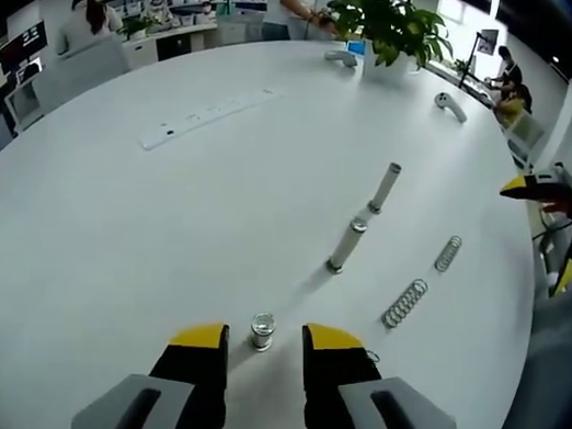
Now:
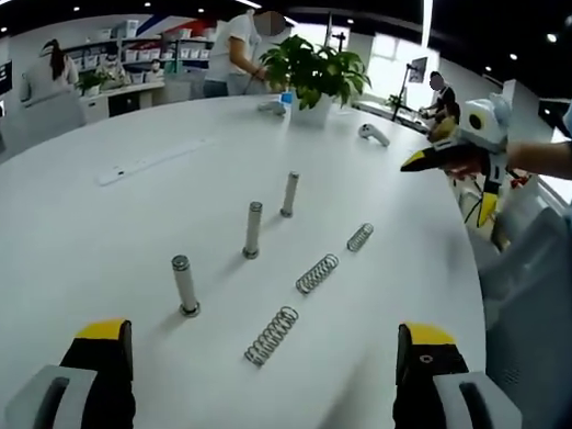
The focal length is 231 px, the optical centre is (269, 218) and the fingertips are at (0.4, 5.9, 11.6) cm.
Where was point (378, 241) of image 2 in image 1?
[462, 259]
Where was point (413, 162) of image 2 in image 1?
[514, 189]
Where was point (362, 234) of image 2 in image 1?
[450, 249]
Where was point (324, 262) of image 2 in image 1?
[413, 290]
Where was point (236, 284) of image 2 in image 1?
[318, 307]
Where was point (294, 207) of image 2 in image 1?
[384, 204]
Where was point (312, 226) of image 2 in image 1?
[401, 230]
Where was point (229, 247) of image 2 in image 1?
[306, 249]
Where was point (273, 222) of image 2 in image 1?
[359, 218]
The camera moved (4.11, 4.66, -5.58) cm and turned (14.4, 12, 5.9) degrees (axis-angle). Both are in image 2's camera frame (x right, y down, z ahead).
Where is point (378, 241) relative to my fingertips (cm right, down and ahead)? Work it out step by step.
Match in image 1: (462, 259)
Lens distortion: large, but it has little effect on this depth
Without the rotation = (462, 259) rotated by (-14.4, -12, -5.9) degrees = (406, 296)
Shift in y = 296 - 241 = 55 px
Pixels from centre = 296 - 218 = 78 px
Depth = (focal length * move down - pixels from centre * move ahead) / shift = (231 * 4.66 - 78 * (-5.58)) / 55 = (1076.46 - (-435.24)) / 55 = 1511.7 / 55 = 27.5 cm
Right of the camera ≈ 14.1 cm
Down from the camera ≈ 3.0 cm
From the fingertips = (right, down, depth) - fingertips = (14.1, 3.0, 27.5) - (0.4, 5.9, 11.6) = (13.7, -2.9, 15.9) cm
Between the fingers? no
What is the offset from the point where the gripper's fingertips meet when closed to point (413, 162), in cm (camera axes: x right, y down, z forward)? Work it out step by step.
Match in image 1: (514, 189)
Lens distortion: too large to triangulate
Depth ≈ 25.5 cm
Right of the camera ≈ 19.0 cm
Down from the camera ≈ -7.3 cm
From the fingertips = (right, down, depth) - fingertips = (19.0, -7.3, 25.5) - (0.4, 5.9, 11.6) = (18.6, -13.2, 13.9) cm
Between the fingers? no
